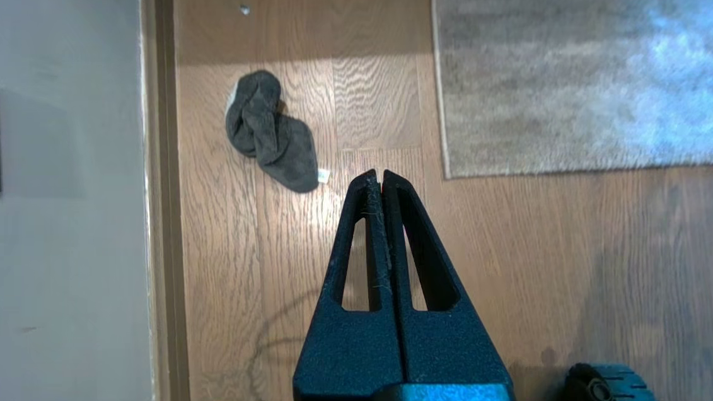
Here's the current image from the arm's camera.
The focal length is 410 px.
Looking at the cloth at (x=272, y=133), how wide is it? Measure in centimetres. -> Best guess: 9.8 centimetres.
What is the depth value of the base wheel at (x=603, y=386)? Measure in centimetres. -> That's 45.1 centimetres.
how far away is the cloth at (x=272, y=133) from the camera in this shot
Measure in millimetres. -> Close to 555 millimetres.
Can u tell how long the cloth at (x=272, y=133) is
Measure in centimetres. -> Maybe 18.2 centimetres.
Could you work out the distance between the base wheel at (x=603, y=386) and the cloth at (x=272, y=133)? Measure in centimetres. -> Straight line: 49.4 centimetres.
